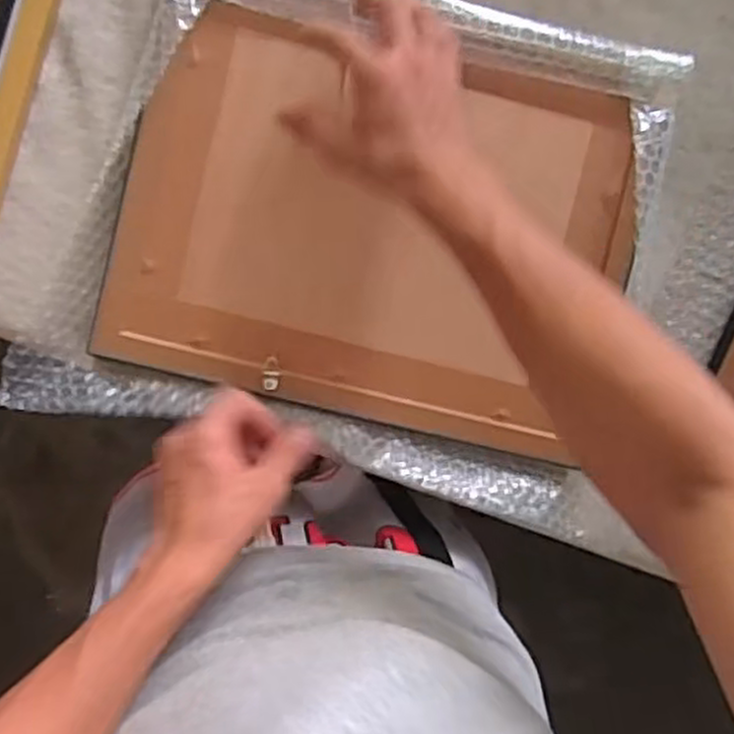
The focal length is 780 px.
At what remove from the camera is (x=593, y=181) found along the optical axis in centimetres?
55.3

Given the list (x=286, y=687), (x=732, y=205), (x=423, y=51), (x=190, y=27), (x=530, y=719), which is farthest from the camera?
(x=732, y=205)

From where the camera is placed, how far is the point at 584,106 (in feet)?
1.821

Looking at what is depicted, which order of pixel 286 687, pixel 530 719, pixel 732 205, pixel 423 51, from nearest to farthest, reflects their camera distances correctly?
pixel 286 687 < pixel 530 719 < pixel 423 51 < pixel 732 205

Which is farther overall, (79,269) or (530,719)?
(79,269)

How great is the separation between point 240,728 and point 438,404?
0.957 feet

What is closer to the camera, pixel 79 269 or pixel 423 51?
pixel 423 51

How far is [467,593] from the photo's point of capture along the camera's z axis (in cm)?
51.3

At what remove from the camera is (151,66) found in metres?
0.526

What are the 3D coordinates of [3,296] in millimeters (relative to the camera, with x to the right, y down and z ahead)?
(-259, -51, 556)

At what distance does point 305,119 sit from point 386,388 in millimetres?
191

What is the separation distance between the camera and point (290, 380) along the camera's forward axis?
551 mm

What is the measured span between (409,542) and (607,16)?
41.9cm

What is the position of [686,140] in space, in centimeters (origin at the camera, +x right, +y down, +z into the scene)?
(23.6, -16.7, 57.2)

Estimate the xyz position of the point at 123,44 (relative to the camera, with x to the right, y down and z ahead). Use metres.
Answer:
(-0.173, -0.229, 0.553)

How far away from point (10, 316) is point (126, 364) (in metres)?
0.092

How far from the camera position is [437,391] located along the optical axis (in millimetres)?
556

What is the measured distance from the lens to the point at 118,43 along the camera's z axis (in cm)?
55.3

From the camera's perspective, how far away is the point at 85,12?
54.6 centimetres

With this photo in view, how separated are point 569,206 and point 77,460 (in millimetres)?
988

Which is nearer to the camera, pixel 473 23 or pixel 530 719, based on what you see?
pixel 530 719

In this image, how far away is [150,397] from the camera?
535mm

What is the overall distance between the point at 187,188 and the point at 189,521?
237 mm
